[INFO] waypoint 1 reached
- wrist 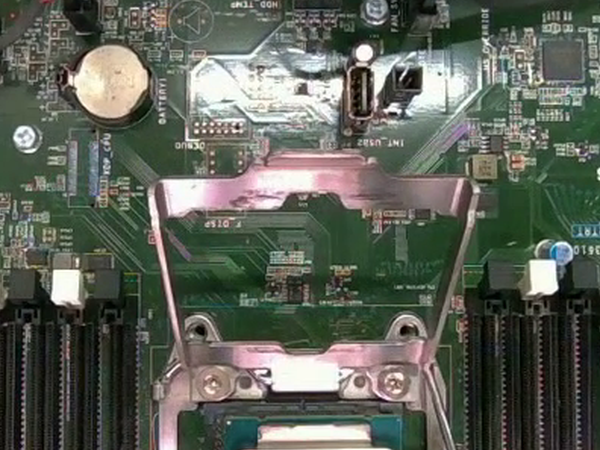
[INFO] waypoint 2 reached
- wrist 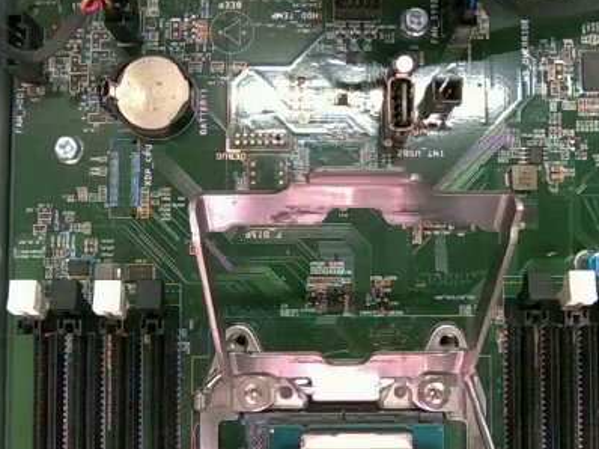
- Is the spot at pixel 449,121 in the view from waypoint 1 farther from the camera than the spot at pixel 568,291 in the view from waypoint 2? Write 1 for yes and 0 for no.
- 1
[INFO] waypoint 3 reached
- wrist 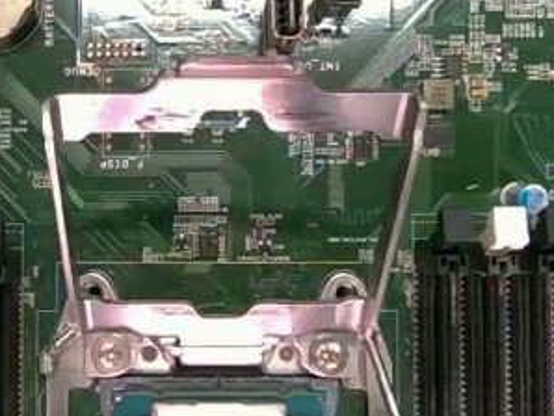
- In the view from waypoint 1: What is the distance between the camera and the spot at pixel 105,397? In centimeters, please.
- 15.4 cm
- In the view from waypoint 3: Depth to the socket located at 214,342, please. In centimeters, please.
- 16.0 cm
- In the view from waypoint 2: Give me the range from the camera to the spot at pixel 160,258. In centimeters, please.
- 16.3 cm
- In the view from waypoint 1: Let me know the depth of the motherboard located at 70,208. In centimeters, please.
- 16.1 cm
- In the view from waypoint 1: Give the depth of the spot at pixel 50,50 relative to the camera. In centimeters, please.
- 16.4 cm
